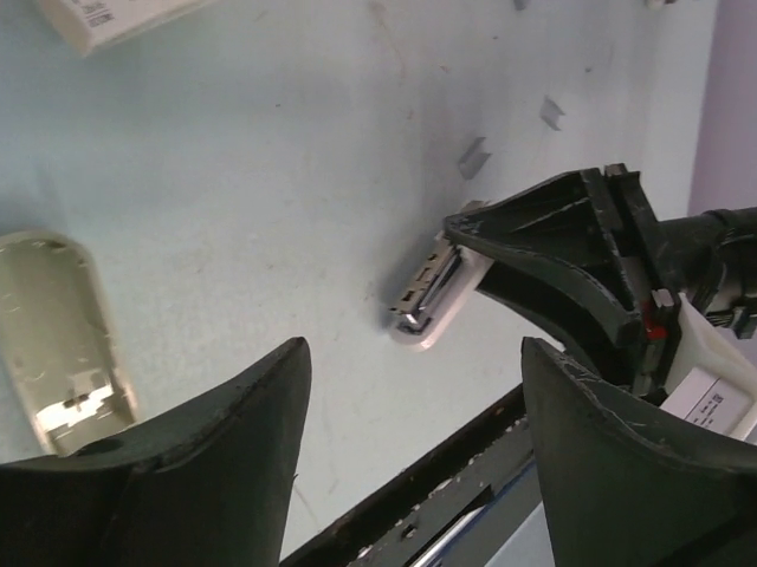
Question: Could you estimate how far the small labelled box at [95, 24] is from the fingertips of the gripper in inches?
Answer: 5.0 inches

